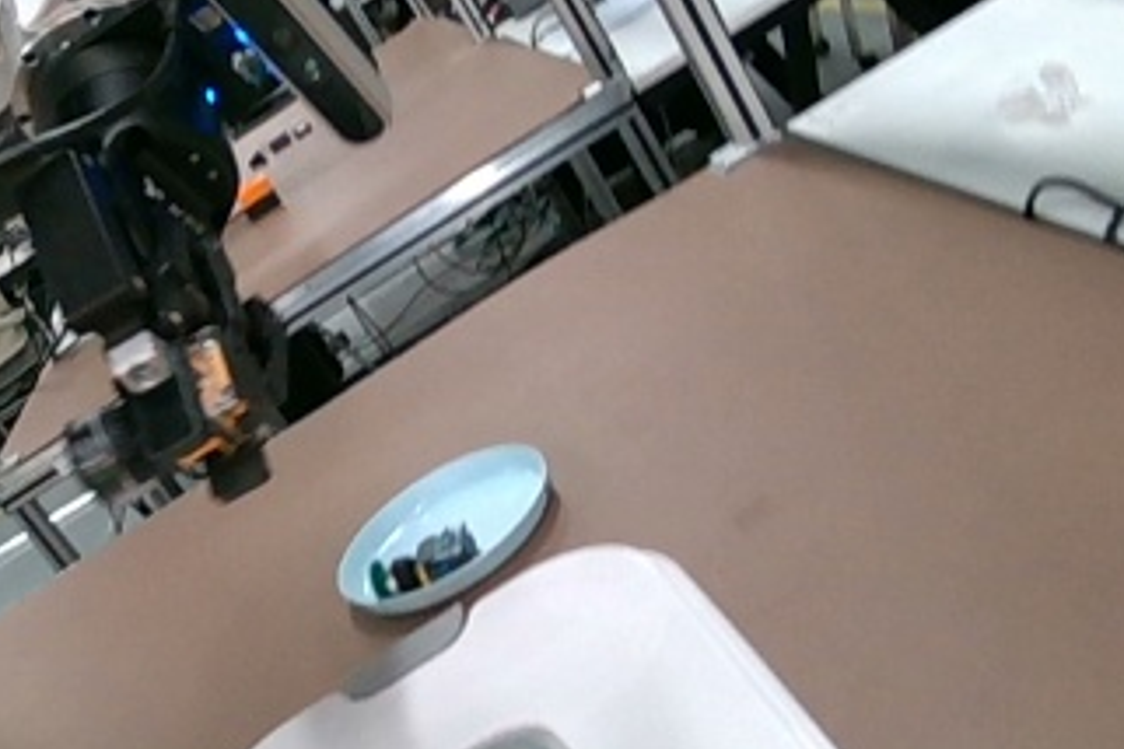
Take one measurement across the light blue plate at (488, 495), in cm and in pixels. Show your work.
Physical size ~ 17.9 cm
Edge pixels: (349, 598), (544, 468)
Size in the image = sqrt((544 - 349)**2 + (598 - 468)**2) = 234 px
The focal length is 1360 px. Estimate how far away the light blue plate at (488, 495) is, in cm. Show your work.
Depth = focal length * physical size / size in the image = 1360 * 17.9 / 234 = 104.0 cm
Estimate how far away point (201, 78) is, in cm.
51.1
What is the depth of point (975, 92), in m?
1.234
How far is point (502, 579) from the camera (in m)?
0.957
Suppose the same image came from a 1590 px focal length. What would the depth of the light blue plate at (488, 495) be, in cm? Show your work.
Depth = focal length * physical size / size in the image = 1590 * 17.9 / 234 = 121.6 cm
